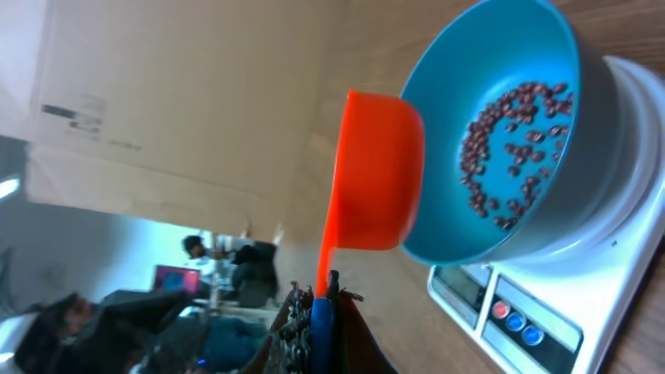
### Under 300 millimetres from the camera, the surface at x=361, y=145? Return a boolean.
true

### Tell me the distance from the viewpoint to the surface at x=388, y=202. Roughly is fine.
106 millimetres

### What's the depth of the surface at x=473, y=211 in this frame? Roughly is fine.
261 millimetres

### Depth check: is the surface at x=391, y=196 in front of the surface at x=443, y=203 from the camera's point of view? Return a boolean.
true

### Is the surface at x=325, y=357 or the surface at x=185, y=125 the nearer one?
the surface at x=325, y=357

